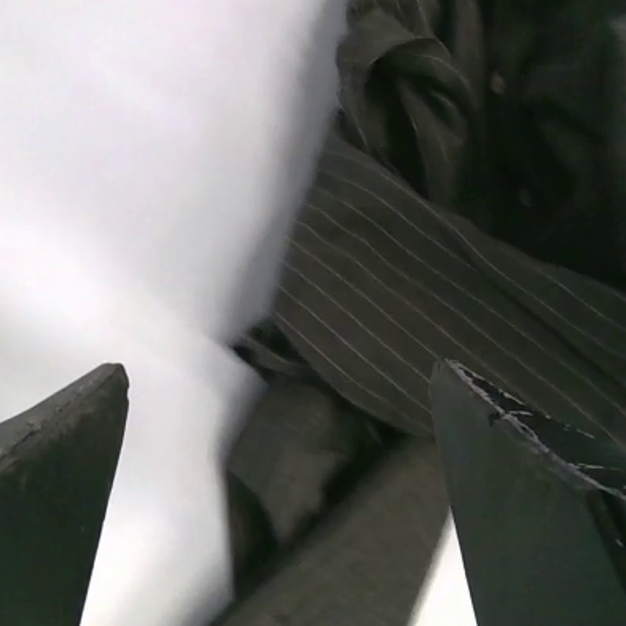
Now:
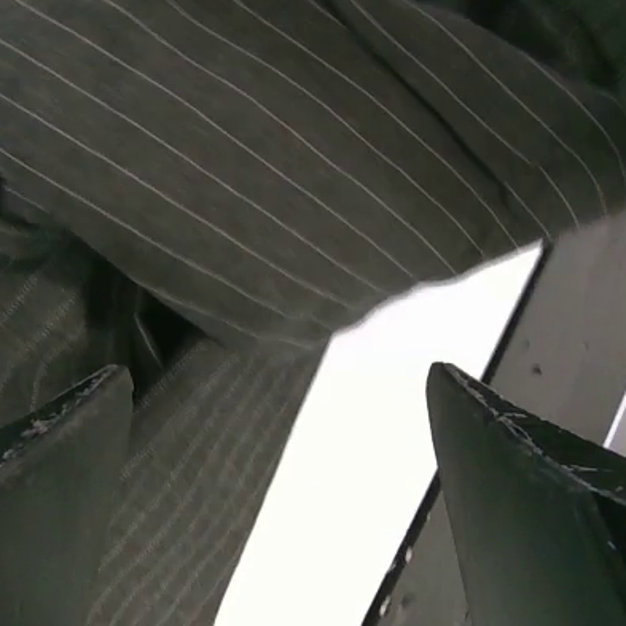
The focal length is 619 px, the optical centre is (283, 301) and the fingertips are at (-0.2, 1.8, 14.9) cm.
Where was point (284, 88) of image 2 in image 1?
[436, 304]
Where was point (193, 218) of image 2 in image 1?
[374, 368]
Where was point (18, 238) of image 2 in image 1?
[297, 367]
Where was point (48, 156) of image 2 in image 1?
[307, 327]
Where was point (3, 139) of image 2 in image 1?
[288, 317]
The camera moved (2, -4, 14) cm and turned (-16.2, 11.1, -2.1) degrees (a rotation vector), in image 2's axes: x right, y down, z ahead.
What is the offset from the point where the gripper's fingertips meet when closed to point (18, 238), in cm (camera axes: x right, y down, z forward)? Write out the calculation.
In image 1: (297, 367)
Lens distortion: small
Without the rotation = (297, 367) rotated by (16.2, -11.1, 2.1) degrees = (176, 188)
Parallax in x = 176 - 18 = 158 px
Pixels from centre = 176 - 283 = -107 px
Depth = (focal length * move right - pixels from centre * move ahead) / parallax = (619 * 2 - (-107) * 14) / 158 = (1238 - (-1498)) / 158 = 2736 / 158 = 17.3 cm
Right of the camera = (x - centre x) * depth / focal length = (18 - 283) * 17.3 / 619 = -7.4 cm
Down from the camera = (y - centre y) * depth / focal length = (238 - 301) * 17.3 / 619 = -1.8 cm
From the fingertips = (right, down, depth) - fingertips = (-7.4, -1.8, 17.3) - (-0.2, 1.8, 14.9) = (-7.2, -3.6, 2.4) cm
Between the fingers? no
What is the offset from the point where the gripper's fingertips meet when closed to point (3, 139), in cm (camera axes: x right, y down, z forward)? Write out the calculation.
In image 1: (288, 317)
Lens distortion: small
Without the rotation = (288, 317) rotated by (16.2, -11.1, 2.1) degrees = (167, 134)
Parallax in x = 167 - 3 = 164 px
Pixels from centre = 167 - 283 = -116 px
Depth = (focal length * move right - pixels from centre * move ahead) / parallax = (619 * 2 - (-116) * 14) / 164 = (1238 - (-1624)) / 164 = 2862 / 164 = 17.5 cm
Right of the camera = (x - centre x) * depth / focal length = (3 - 283) * 17.5 / 619 = -7.9 cm
Down from the camera = (y - centre y) * depth / focal length = (139 - 301) * 17.5 / 619 = -4.6 cm
From the fingertips = (right, down, depth) - fingertips = (-7.9, -4.6, 17.5) - (-0.2, 1.8, 14.9) = (-7.7, -6.4, 2.6) cm
Between the fingers? no
